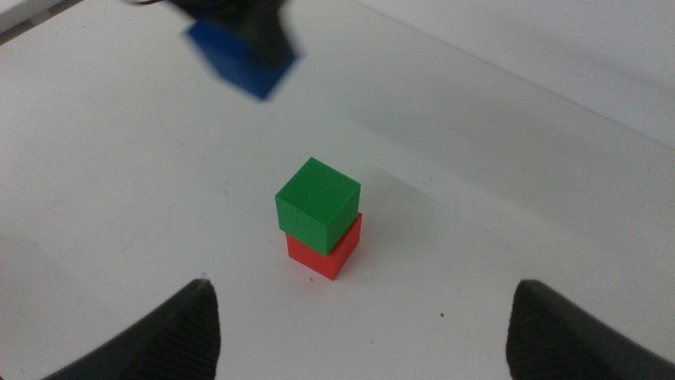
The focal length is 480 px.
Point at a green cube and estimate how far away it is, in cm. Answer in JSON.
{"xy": [317, 198], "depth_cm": 37.4}
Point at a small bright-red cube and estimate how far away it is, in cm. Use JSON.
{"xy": [324, 264], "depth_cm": 42.9}
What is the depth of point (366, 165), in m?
0.524
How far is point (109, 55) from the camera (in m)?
0.597
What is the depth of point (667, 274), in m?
0.468
